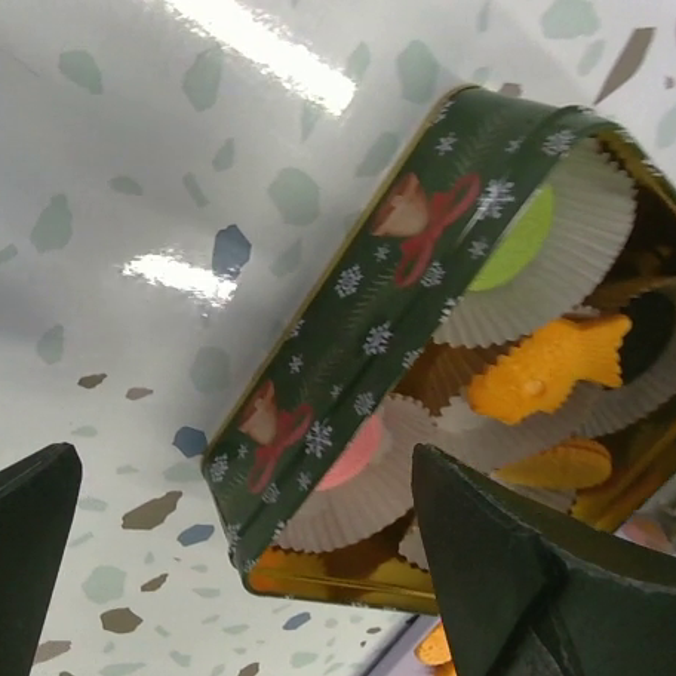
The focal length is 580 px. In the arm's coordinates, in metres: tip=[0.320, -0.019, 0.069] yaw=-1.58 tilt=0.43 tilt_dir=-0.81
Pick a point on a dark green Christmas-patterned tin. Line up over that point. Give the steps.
Dark green Christmas-patterned tin: pixel (484, 151)
Where the gripper would land: (194, 348)
Offset right in the image ≈ 0.075 m
Offset up in the image ≈ 0.067 m
Image right, in the arm's axes = (cos(yaw), sin(yaw)) = (cos(-1.58), sin(-1.58)) = (-0.009, -1.000)
Image up, in the arm's axes = (-sin(yaw), cos(yaw)) = (1.000, -0.009)
Move = offset right × image right + offset up × image up = 0.075 × (-0.009, -1.000) + 0.067 × (1.000, -0.009) = (0.066, -0.076) m
Goal = tip + move = (0.320, -0.019) + (0.066, -0.076) = (0.386, -0.095) m
Length of the move = √(0.066² + (-0.076)²) = 0.101 m
Lined up already (within 0.02 m)? 0.101 ≥ 0.02, so no
